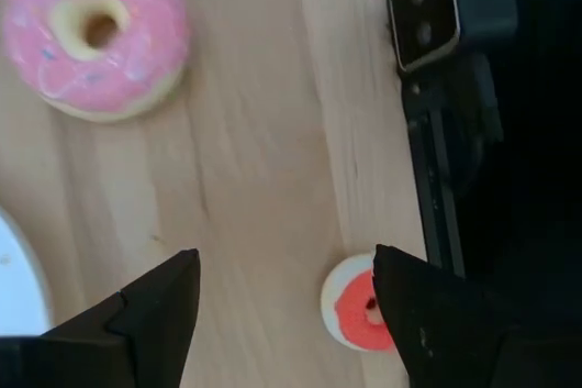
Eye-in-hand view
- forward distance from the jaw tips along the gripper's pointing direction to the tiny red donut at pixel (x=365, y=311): 6 cm.
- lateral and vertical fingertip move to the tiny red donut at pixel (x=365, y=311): 5 cm to the right; 7 cm down.
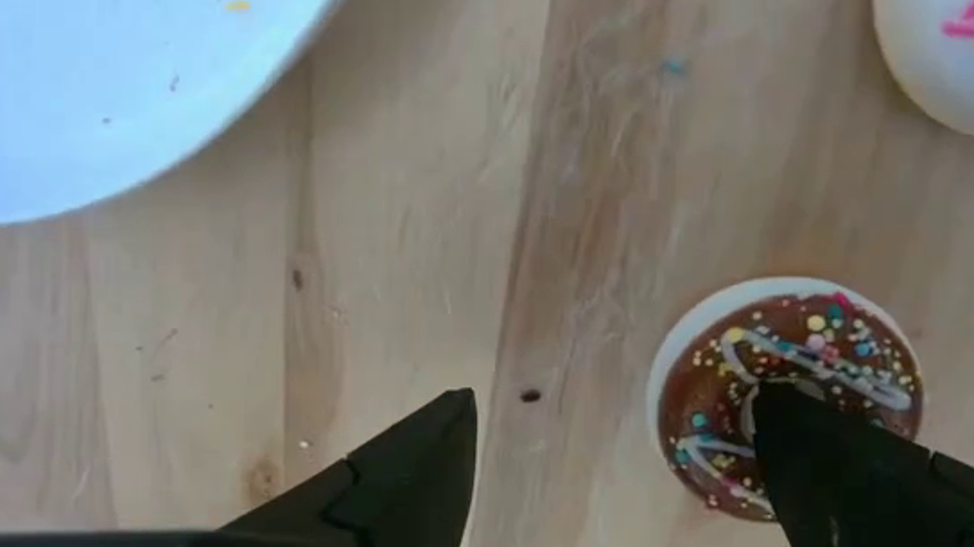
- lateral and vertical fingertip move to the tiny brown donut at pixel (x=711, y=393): 2 cm to the right; 0 cm up.
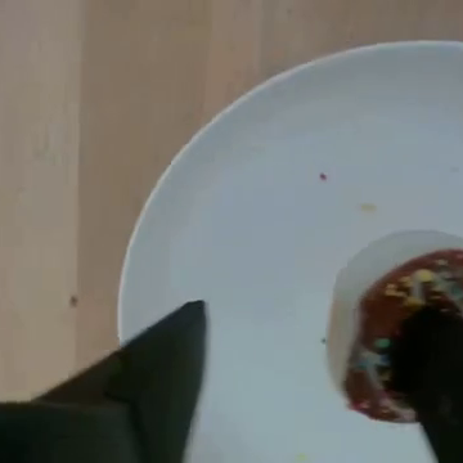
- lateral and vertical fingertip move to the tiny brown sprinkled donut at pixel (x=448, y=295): 4 cm to the right; 1 cm up.
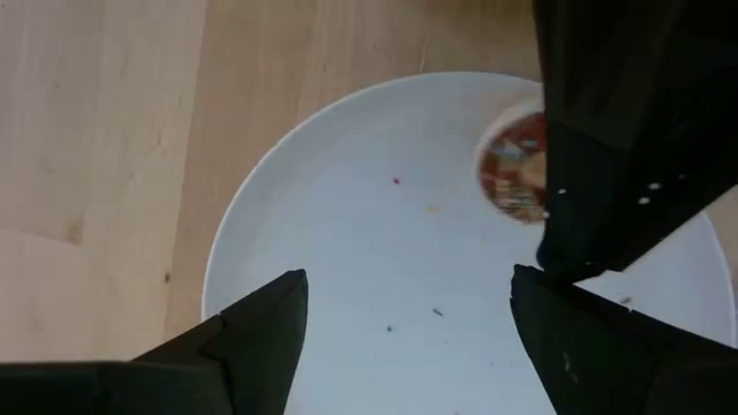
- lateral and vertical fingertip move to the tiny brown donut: 4 cm to the right; 2 cm up.
